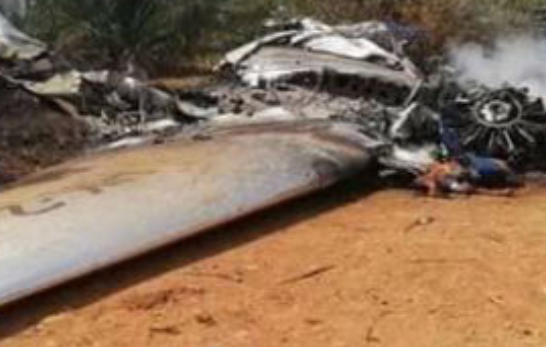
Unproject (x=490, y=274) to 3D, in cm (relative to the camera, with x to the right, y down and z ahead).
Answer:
(141, 66, 589)

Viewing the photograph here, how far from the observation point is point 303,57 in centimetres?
1174

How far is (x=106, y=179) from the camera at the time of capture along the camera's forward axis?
22.8 ft

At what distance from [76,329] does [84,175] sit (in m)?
2.55

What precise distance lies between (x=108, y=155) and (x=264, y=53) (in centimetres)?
394

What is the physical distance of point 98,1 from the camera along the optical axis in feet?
61.3

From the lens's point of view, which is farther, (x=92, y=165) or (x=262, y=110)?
(x=262, y=110)

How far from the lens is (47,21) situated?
18955mm

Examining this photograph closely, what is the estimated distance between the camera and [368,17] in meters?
19.4

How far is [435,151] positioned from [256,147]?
2050 mm

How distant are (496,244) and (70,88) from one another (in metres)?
7.23

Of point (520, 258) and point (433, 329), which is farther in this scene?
point (520, 258)

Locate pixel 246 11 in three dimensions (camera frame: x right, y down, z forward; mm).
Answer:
(-595, -3707, 21211)

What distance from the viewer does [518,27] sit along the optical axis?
66.8 ft

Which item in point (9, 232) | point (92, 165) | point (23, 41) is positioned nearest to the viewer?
point (9, 232)

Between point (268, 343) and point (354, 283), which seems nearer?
point (268, 343)

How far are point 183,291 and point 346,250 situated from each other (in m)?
1.37

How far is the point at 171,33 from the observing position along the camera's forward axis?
19.3m

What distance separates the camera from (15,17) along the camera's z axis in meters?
15.5

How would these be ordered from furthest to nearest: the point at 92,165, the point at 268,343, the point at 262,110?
the point at 262,110 → the point at 92,165 → the point at 268,343

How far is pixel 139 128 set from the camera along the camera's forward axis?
10.7 m

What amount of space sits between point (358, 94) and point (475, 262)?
17.2 feet

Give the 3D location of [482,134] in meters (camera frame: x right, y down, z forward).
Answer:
(2.11, -0.39, 9.22)
